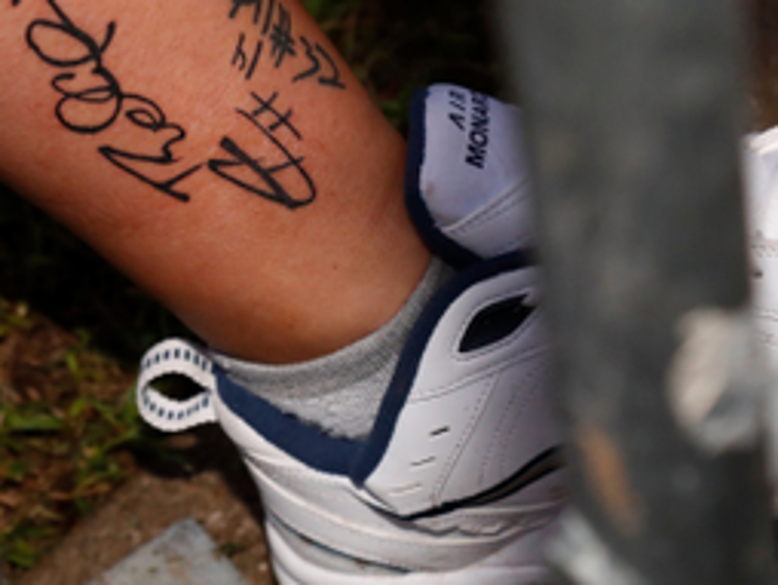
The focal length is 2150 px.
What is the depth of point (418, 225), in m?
0.824
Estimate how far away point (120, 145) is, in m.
0.768
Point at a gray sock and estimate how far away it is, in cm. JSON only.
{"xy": [341, 372], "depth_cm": 83.3}
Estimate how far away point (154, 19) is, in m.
0.761
